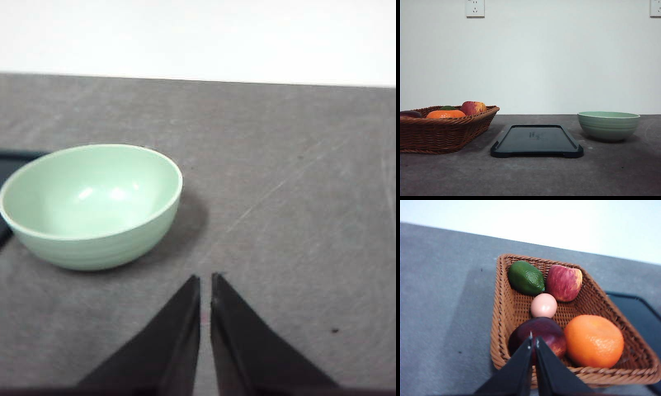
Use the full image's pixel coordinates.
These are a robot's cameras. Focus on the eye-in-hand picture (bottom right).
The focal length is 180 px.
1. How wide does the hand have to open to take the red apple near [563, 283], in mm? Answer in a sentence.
The estimated width of the red apple near [563, 283] is 68mm.
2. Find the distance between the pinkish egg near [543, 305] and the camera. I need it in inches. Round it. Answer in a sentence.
Looking through the camera, the pinkish egg near [543, 305] is about 11in away.
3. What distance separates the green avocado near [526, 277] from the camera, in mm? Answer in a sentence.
From the lens, the green avocado near [526, 277] is about 349mm away.
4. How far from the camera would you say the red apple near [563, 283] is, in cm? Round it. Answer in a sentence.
The camera is separated from the red apple near [563, 283] by 34cm.
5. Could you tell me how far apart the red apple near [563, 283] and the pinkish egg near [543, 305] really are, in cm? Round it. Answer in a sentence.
The straight-line distance between the red apple near [563, 283] and the pinkish egg near [543, 305] is 7cm.
